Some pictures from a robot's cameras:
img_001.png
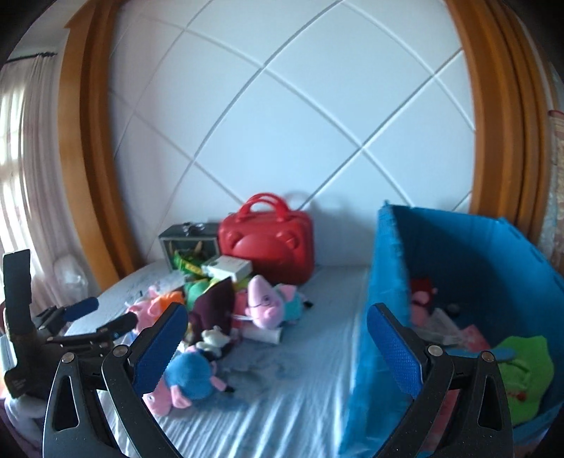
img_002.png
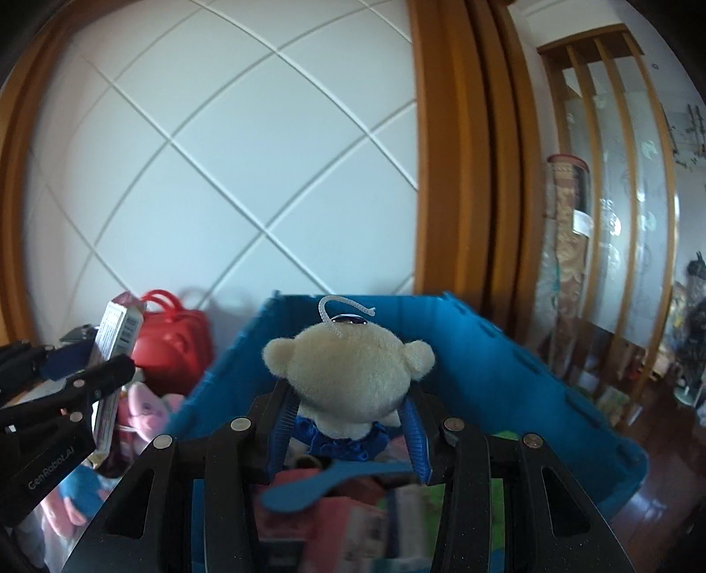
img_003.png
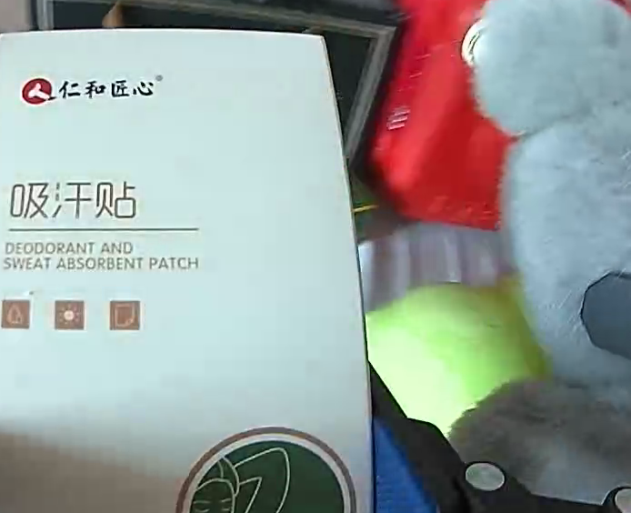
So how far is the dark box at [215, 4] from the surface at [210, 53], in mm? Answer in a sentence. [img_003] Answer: The distance of the dark box at [215, 4] from the surface at [210, 53] is about 286 mm.
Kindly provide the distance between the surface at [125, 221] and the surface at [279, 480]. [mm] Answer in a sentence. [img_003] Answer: The distance from the surface at [125, 221] to the surface at [279, 480] is 58 mm.
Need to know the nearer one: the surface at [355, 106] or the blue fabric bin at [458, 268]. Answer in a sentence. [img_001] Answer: Comparing how far the surface at [355, 106] and the blue fabric bin at [458, 268] are from the camera, the nearer is the blue fabric bin at [458, 268].
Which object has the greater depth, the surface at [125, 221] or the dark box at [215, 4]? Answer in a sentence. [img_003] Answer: For the surface at [125, 221] versus the dark box at [215, 4], the deeper object is the dark box at [215, 4].
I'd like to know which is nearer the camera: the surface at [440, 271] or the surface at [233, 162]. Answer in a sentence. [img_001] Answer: Measured from the camera, the closer of the surface at [440, 271] and the surface at [233, 162] is the surface at [440, 271].
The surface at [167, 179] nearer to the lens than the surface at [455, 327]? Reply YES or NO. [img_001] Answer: NO
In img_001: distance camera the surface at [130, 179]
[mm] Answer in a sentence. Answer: The surface at [130, 179] is at a depth of 808 mm.
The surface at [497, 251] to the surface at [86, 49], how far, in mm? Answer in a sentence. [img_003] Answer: Between the surface at [497, 251] and the surface at [86, 49], the distance is 468 mm.
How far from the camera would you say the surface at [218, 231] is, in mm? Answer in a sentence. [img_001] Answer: The camera sees the surface at [218, 231] at a depth of 746 mm.
